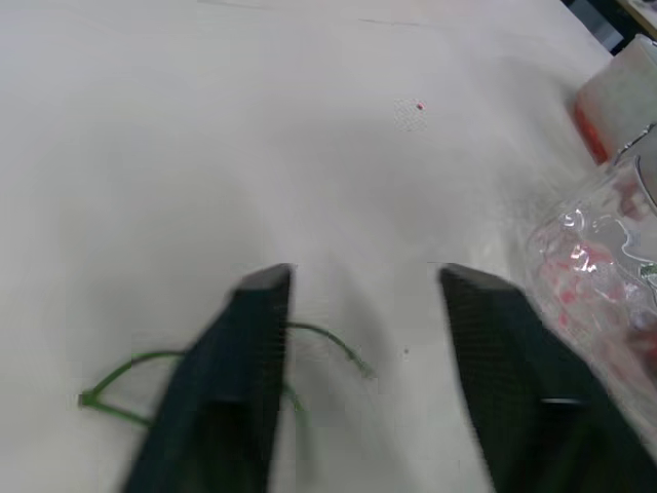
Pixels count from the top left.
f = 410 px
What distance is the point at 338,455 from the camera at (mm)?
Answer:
120 mm
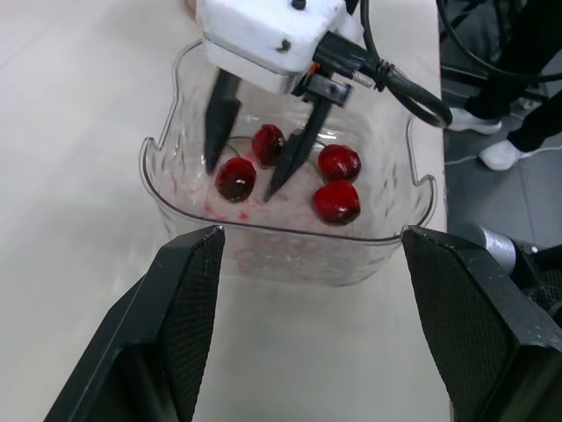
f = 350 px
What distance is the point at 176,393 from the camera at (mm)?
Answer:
63 mm
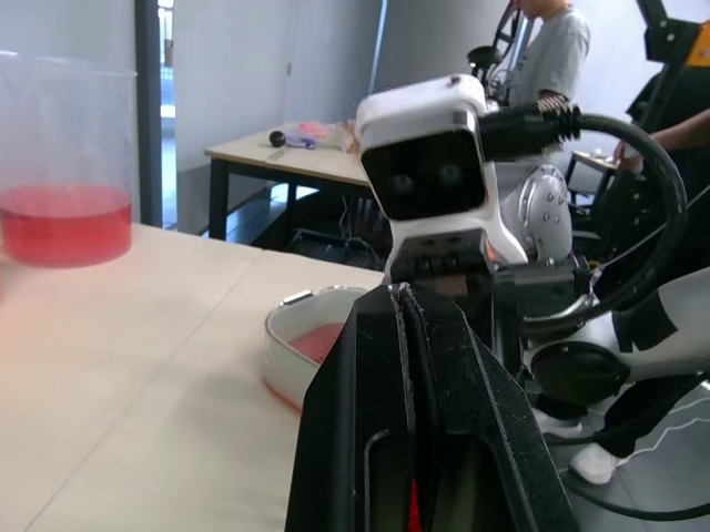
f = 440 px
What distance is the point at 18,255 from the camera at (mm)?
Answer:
579 mm
